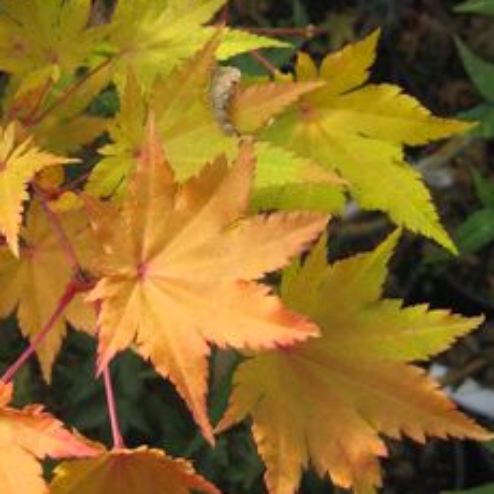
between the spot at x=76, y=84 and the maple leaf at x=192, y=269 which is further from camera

The spot at x=76, y=84.

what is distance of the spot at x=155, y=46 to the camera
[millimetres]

427 mm.

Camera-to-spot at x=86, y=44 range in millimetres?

424 mm.

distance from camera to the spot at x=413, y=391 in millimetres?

382 mm.

